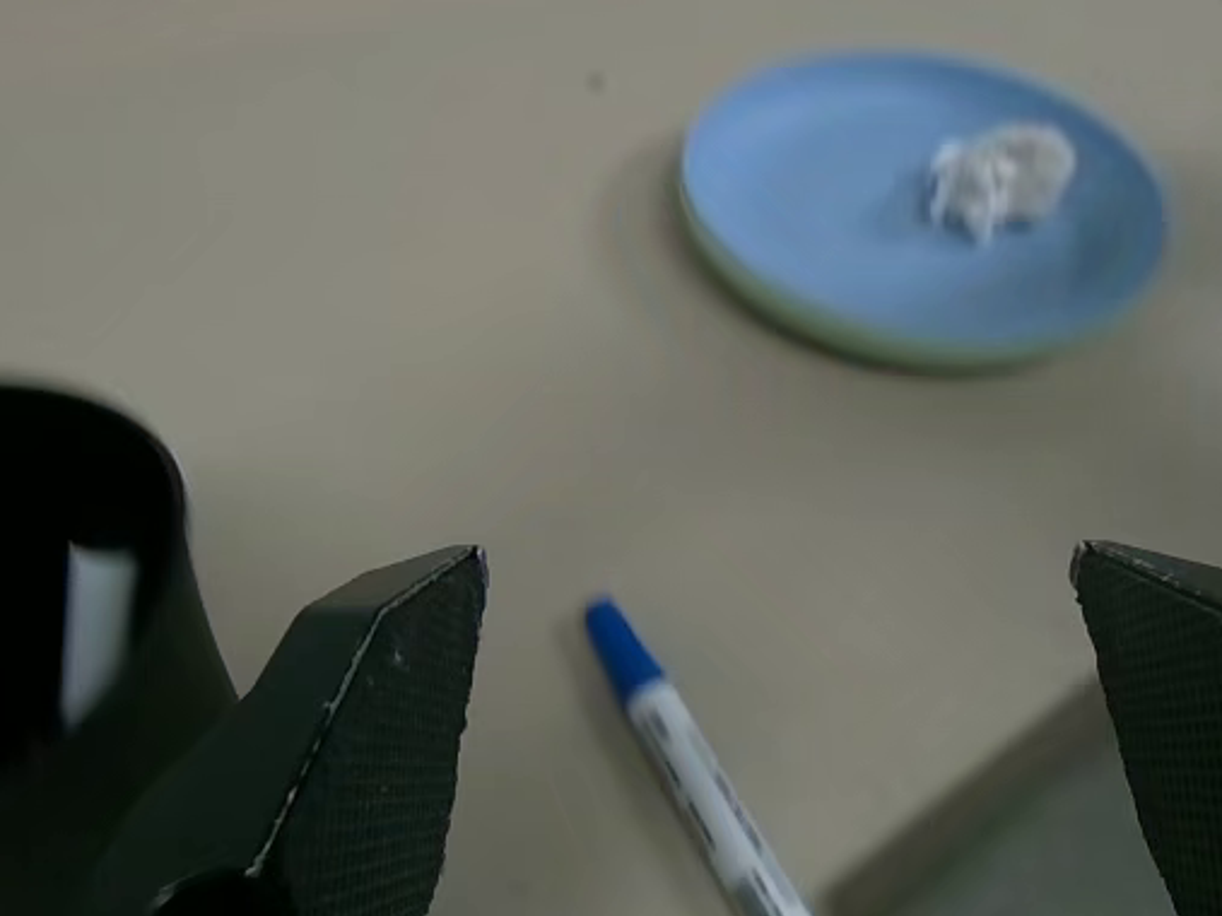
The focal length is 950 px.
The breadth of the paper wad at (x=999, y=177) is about 4.3 cm.
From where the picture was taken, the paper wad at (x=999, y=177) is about 38.4 cm away.
